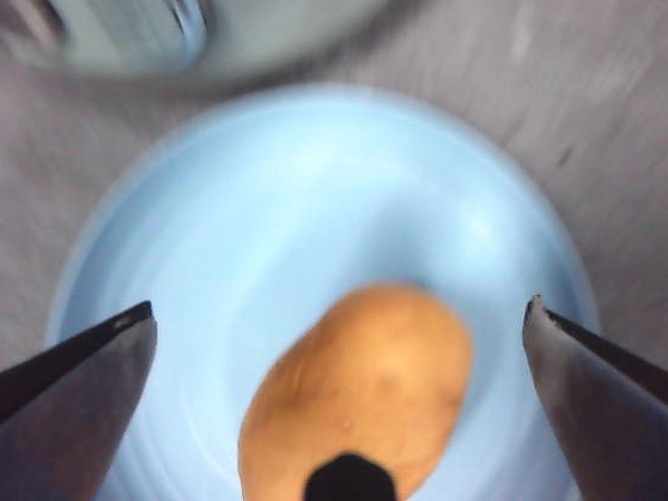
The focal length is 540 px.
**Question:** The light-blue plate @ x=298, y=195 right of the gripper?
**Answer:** no

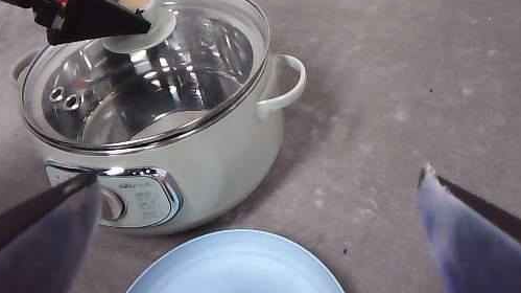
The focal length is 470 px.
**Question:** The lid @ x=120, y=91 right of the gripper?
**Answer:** no

